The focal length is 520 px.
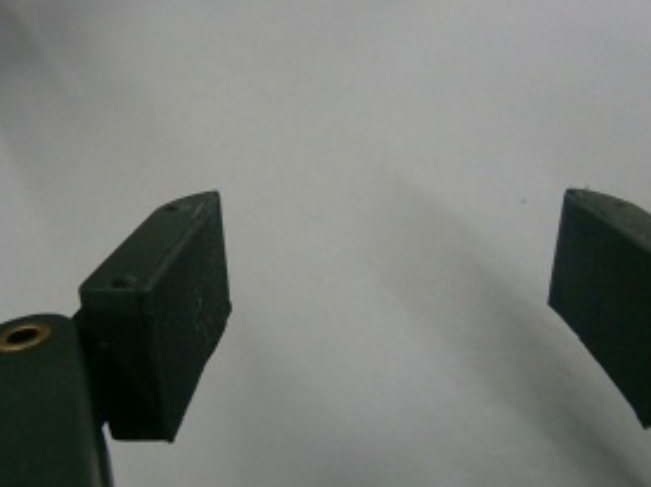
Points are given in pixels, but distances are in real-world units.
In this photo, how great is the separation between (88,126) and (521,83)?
0.19 metres

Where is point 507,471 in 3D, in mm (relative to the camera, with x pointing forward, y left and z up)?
(118, -43, -53)

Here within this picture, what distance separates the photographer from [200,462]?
5.86 inches

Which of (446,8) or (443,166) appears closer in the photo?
(443,166)

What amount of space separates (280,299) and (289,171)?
0.05 metres

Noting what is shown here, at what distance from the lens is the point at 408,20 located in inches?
7.61

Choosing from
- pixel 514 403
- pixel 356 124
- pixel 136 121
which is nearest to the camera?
pixel 514 403

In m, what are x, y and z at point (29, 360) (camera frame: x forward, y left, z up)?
(0.067, 0.037, -0.015)

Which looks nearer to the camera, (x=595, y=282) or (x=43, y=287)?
(x=595, y=282)

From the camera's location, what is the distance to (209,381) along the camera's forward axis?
159mm

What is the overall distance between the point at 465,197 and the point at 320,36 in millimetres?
99

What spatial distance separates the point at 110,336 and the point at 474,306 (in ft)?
0.31

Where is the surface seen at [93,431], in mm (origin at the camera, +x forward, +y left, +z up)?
(57, 25, -20)

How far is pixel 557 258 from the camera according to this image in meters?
0.10

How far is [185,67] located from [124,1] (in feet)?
0.26

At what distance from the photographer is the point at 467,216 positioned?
0.15 m

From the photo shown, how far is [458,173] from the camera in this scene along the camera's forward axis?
0.16 meters

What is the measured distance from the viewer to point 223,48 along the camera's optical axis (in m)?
0.23

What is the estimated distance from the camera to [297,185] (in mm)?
179

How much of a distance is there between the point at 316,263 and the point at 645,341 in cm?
10.2

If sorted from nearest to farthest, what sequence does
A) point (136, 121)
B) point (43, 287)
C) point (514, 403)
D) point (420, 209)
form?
point (514, 403), point (420, 209), point (43, 287), point (136, 121)

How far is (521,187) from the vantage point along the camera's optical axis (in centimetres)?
14.7

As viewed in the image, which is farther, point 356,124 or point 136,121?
point 136,121
